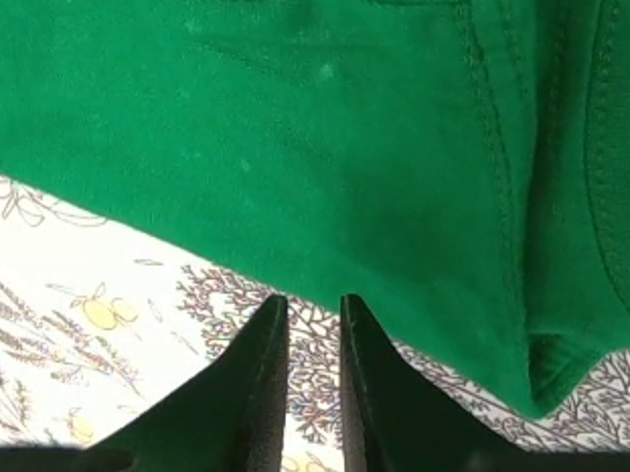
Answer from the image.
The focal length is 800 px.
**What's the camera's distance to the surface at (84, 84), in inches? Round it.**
It's 7 inches away.

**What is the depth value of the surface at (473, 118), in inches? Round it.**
5 inches, roughly.

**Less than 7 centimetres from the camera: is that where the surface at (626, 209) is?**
no

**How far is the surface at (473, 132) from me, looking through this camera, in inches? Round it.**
Approximately 5 inches.

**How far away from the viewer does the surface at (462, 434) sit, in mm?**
It's about 84 millimetres away.

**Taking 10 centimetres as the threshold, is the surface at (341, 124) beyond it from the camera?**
yes

